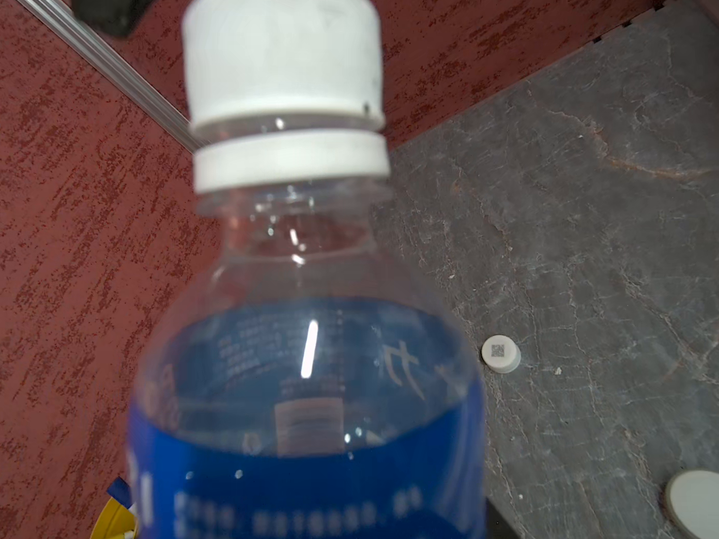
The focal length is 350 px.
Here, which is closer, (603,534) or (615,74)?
(603,534)

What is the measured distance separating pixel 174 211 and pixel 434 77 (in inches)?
20.43

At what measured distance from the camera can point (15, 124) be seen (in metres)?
0.46

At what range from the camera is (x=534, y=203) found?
0.40 metres

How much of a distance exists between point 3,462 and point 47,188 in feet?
1.15

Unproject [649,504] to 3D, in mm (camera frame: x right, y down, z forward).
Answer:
(182, 140, 240)

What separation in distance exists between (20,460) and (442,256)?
0.57 m

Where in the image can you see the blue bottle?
(305, 476)

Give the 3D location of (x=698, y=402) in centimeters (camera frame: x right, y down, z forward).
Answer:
(22.0, 8.2, 25.3)

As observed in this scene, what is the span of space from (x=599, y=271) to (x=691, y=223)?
0.07 metres

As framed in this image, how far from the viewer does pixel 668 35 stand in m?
0.41

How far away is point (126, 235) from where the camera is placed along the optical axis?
0.56m

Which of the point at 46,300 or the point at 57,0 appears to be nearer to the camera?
the point at 46,300

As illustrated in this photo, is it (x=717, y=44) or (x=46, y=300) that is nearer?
(x=717, y=44)

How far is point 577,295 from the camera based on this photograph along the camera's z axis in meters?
0.33

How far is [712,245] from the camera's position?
0.962 feet

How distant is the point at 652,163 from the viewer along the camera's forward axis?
1.152ft

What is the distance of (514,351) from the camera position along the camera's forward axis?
32.3 centimetres
